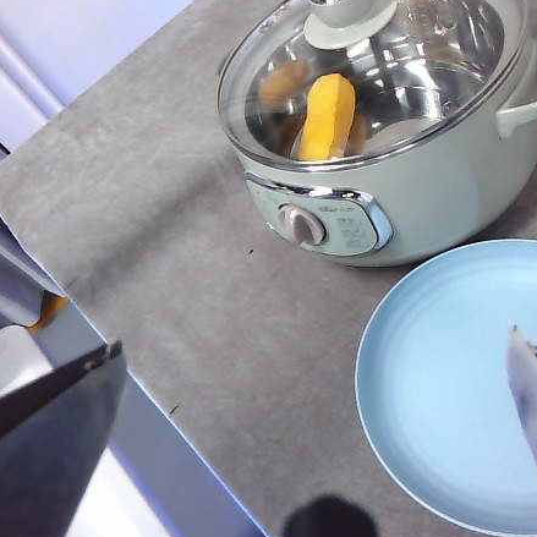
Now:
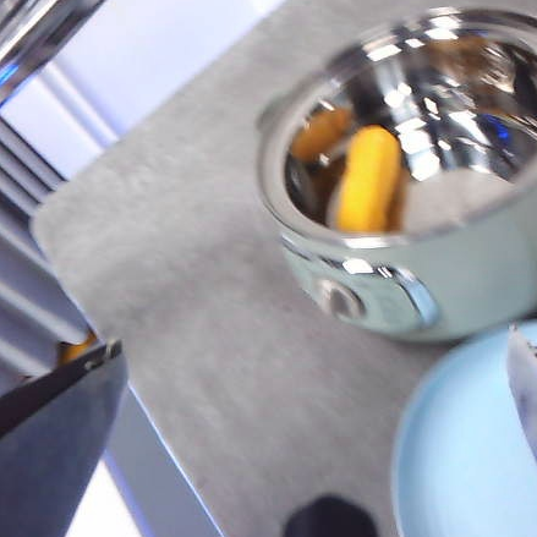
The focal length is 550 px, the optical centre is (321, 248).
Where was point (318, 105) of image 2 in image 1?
[279, 49]
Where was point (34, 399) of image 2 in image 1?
on the gripper
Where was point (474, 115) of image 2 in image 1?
[425, 63]
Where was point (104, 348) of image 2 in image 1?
on the gripper
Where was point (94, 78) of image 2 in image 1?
[39, 49]
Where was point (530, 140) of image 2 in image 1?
[474, 81]
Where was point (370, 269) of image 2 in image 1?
[330, 192]
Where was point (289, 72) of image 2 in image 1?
[243, 33]
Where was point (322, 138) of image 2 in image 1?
[284, 85]
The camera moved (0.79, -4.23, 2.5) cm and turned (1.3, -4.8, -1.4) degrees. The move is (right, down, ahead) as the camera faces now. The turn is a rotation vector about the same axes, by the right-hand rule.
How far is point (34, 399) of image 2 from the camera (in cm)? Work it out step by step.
Same point in image 1: it moves with the camera, so can't triangulate
Depth by eye ≈ 9.6 cm
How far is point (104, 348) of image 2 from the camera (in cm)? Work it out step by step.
Same point in image 1: it moves with the camera, so can't triangulate
Depth by eye ≈ 12.0 cm
